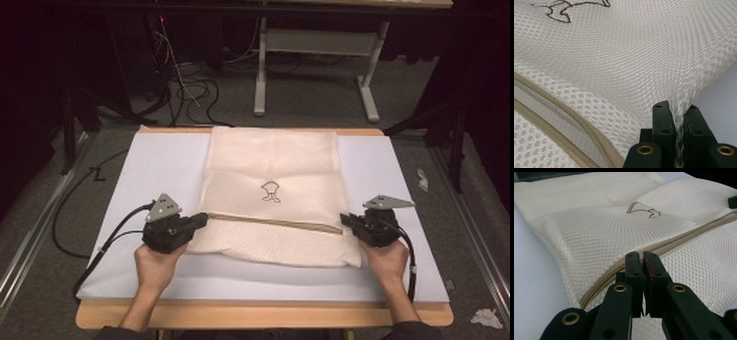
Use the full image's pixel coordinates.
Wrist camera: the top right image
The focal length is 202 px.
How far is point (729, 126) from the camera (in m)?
0.16
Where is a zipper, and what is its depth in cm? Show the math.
Position in the image: (553, 125)
Edges: (527, 119), (547, 94)
Size in the image = √((547 - 527)² + (119 - 94)²) = 32 px
Real size ≈ 1.8 cm
Distance = focal length · real size / size in the image = 202 · 1.8 / 32 = 11.4 cm
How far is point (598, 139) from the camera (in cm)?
10.0
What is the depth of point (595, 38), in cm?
19.5
